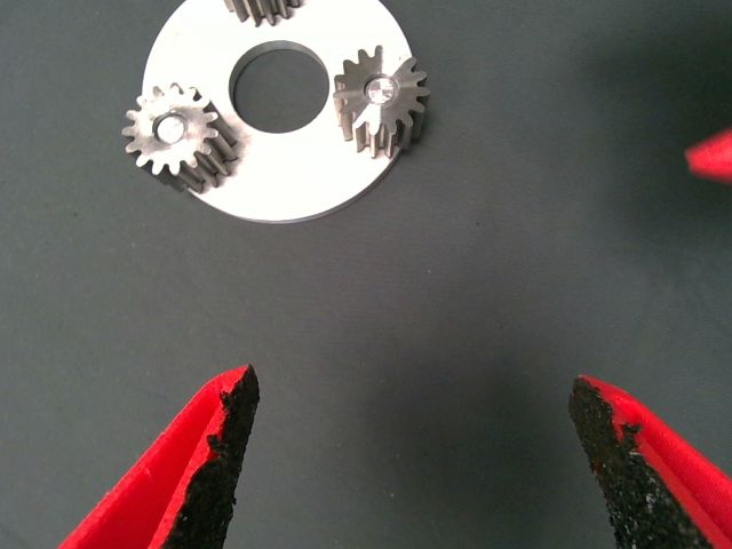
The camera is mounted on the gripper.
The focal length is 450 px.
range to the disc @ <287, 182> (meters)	0.212
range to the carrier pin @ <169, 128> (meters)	0.190
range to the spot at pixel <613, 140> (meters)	0.223
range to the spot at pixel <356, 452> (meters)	0.202
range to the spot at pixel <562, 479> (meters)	0.201
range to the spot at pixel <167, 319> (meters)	0.209
